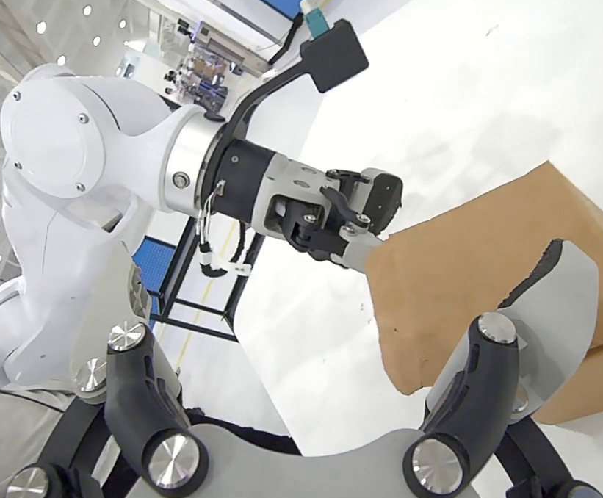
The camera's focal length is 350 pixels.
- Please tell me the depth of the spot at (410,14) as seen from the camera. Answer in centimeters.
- Looks like 47 cm.
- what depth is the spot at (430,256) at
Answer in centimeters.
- It's 18 cm away.
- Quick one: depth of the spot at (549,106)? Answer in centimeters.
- Maybe 24 cm.
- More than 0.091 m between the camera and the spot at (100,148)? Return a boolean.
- true
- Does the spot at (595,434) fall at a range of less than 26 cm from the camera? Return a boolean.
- true
